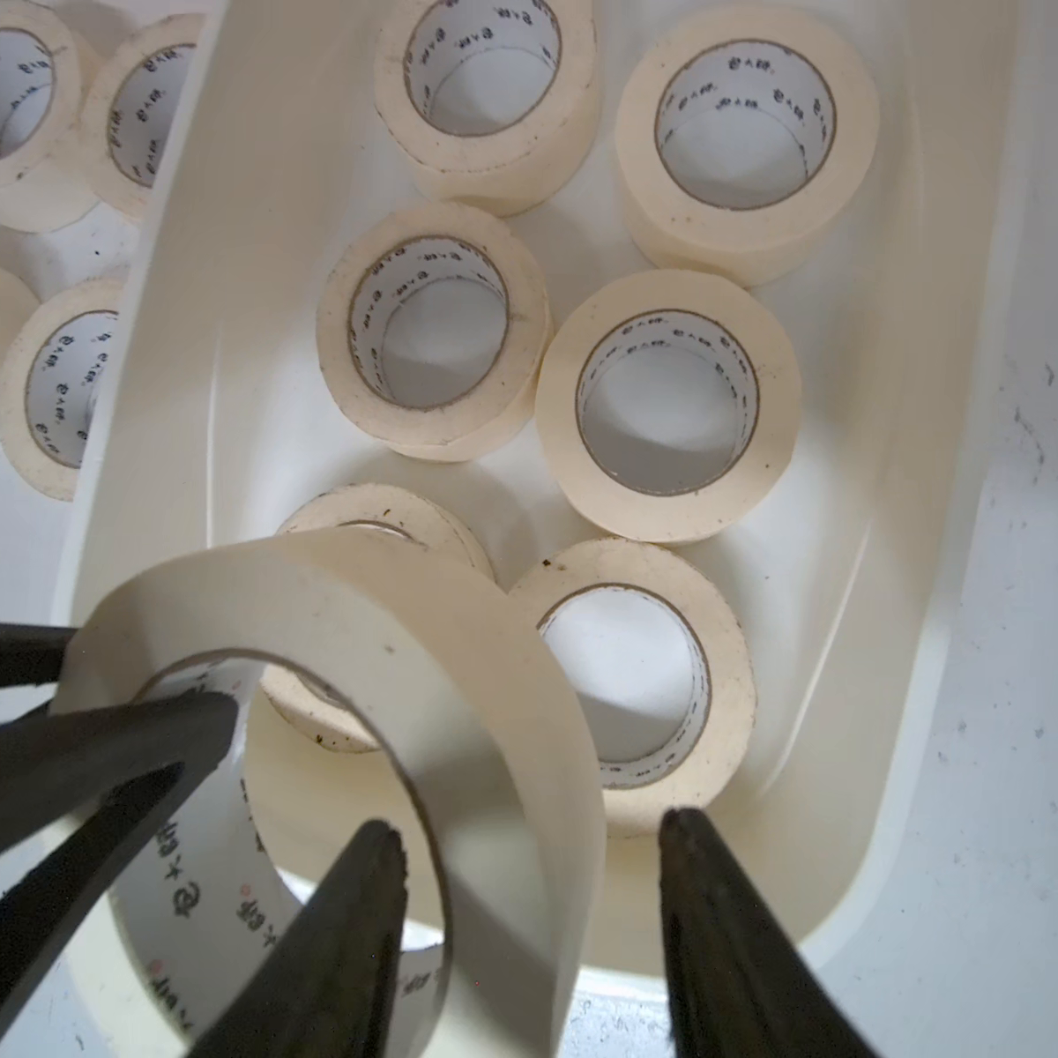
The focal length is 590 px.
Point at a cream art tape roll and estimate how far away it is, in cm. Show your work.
Location: (741, 60)
Opposite edges: (618, 112), (867, 169)
Size in pixels = sqrt((867 - 618)^2 + (169 - 112)^2) = 255 px
Actual size: about 11.8 cm
Depth = focal length * actual size / size in pixels = 590 * 11.8 / 255 = 27.3 cm
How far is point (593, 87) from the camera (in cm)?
29.8
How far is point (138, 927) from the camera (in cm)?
13.3
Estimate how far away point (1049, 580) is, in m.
0.272
